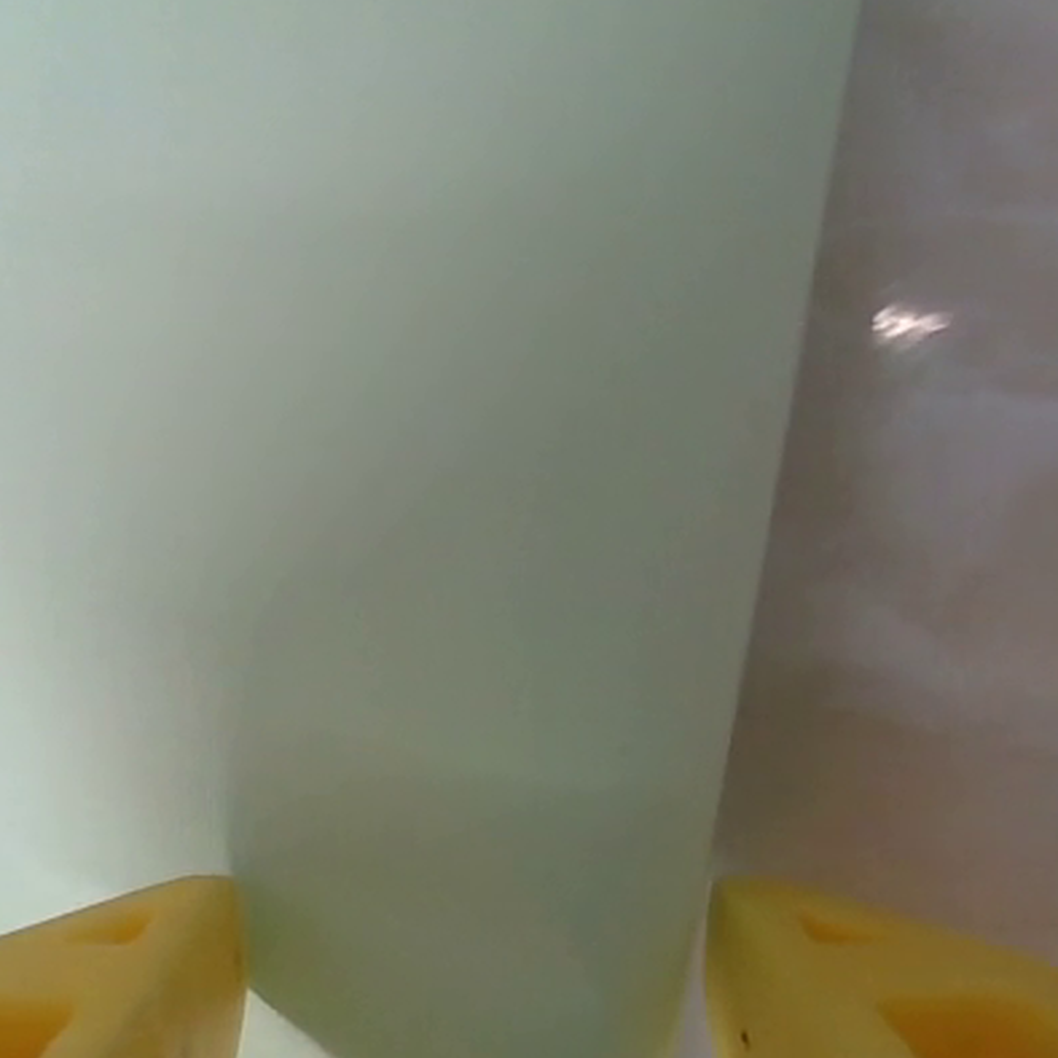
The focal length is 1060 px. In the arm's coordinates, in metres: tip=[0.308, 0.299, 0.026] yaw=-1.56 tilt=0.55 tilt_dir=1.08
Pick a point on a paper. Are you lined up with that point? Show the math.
Paper: at (288, 267)
Going straight down, the gripper lands at: (528, 871)
Offset right in the image ≈ -0.022 m
Offset up in the image ≈ 0.057 m
Image right, in the arm's axes = (cos(yaw), sin(yaw)) = (cos(-1.56), sin(-1.56)) = (0.011, -1.000)
Image up, in the arm's axes = (-sin(yaw), cos(yaw)) = (1.000, 0.011)
Move = offset right × image right + offset up × image up = -0.022 × (0.011, -1.000) + 0.057 × (1.000, 0.011) = (0.057, 0.023) m
Target = tip + move = (0.308, 0.299) + (0.057, 0.023) = (0.365, 0.322) m
Distance to move = √(0.057² + 0.023²) = 0.061 m
Lined up (within 0.02 m)? 0.061 ≥ 0.02, so no
